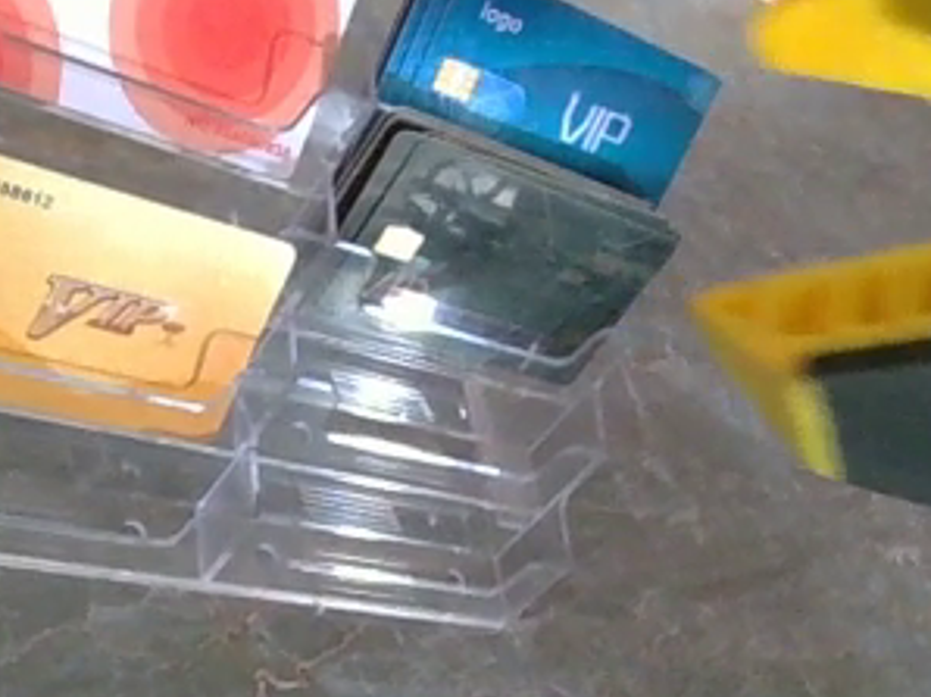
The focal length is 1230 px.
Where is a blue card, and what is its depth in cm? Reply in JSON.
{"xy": [551, 85], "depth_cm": 30.4}
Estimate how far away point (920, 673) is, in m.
0.467
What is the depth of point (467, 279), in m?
0.309
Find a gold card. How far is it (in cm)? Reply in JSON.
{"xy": [67, 304], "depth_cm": 26.3}
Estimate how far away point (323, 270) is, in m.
0.296
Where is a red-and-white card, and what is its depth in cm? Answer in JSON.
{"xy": [145, 7], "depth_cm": 26.2}
